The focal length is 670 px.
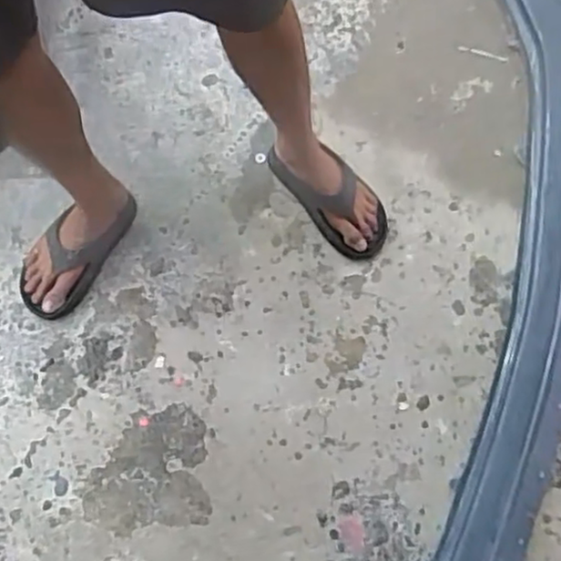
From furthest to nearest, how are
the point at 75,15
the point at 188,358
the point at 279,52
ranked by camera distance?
the point at 75,15
the point at 188,358
the point at 279,52

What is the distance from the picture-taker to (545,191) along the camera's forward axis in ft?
4.035

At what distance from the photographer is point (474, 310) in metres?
1.182

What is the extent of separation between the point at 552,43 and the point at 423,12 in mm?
251

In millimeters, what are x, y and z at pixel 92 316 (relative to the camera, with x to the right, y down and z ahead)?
(-325, 63, 1115)

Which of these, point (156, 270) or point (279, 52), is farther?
point (156, 270)

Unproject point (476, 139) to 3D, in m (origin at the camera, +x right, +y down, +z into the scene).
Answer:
(0.364, -0.264, 1.309)

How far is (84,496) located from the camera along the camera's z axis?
1.030 metres

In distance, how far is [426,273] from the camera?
1.199 meters

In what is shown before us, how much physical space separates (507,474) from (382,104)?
2.304 ft

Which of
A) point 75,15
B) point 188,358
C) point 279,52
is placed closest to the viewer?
point 279,52

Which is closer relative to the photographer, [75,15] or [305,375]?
[305,375]

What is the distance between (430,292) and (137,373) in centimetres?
52.4

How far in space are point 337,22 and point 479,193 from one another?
17.83 inches

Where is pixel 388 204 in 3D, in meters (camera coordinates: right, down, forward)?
(0.189, -0.136, 1.236)

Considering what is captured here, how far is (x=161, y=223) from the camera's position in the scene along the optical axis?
3.896 ft

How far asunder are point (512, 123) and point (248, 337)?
25.80 inches

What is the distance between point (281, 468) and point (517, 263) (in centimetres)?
54.4

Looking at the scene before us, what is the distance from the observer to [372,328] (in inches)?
45.53

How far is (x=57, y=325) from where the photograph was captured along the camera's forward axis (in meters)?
1.101

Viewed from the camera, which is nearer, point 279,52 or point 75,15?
point 279,52

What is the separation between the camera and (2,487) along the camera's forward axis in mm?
1027

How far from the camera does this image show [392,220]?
4.012ft
